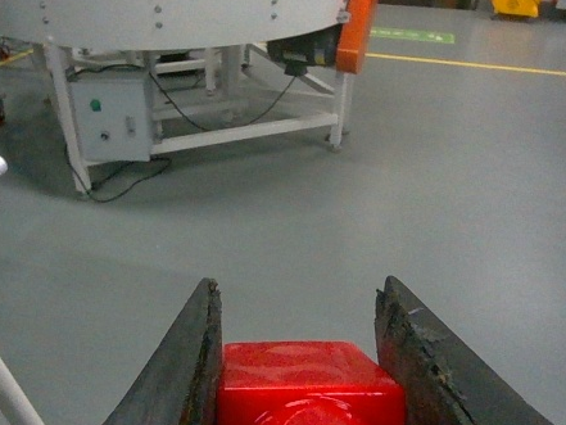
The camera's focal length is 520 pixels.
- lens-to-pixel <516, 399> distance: 2.8 in.
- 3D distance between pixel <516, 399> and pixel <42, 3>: 70.8 in.
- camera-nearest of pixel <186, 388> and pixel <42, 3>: Pixel <186, 388>.
